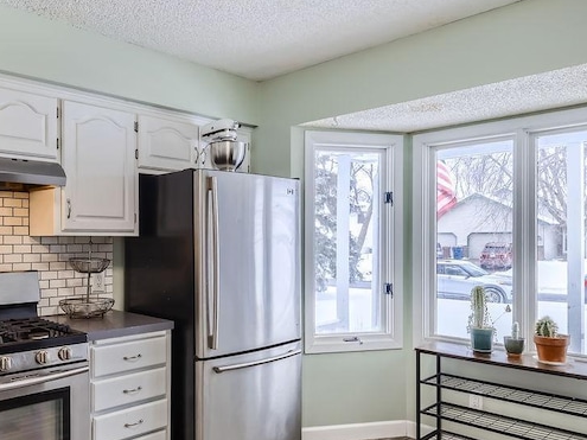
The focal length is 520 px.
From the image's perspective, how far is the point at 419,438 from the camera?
3370mm

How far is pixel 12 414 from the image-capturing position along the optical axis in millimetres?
2109

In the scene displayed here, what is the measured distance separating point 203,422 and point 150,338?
0.57m

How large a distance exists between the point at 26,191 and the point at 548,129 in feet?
10.3

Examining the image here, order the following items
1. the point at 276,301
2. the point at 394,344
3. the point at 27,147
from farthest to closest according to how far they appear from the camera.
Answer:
1. the point at 394,344
2. the point at 276,301
3. the point at 27,147

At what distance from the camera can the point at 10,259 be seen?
2.78 m

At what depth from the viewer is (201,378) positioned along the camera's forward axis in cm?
284

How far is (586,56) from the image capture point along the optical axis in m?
2.59

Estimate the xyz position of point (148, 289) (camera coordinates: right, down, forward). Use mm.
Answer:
(-916, 444, 3143)

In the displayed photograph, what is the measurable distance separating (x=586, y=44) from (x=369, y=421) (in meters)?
2.64

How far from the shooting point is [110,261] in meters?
3.21

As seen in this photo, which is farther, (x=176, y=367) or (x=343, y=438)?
(x=343, y=438)

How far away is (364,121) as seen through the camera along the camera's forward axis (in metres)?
3.65

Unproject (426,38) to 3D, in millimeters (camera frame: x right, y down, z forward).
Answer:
(725, -1010, 3140)

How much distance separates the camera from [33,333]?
2317 millimetres

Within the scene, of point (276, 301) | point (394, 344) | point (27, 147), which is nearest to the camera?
point (27, 147)

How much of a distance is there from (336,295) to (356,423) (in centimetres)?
93

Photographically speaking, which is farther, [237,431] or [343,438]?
[343,438]

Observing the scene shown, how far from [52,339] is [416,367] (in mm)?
2353

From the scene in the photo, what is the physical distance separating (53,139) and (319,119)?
172cm

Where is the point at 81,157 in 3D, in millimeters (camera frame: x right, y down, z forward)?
(-1218, -350, 2874)

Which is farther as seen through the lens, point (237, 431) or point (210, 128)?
point (210, 128)

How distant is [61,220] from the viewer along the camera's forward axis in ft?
8.99
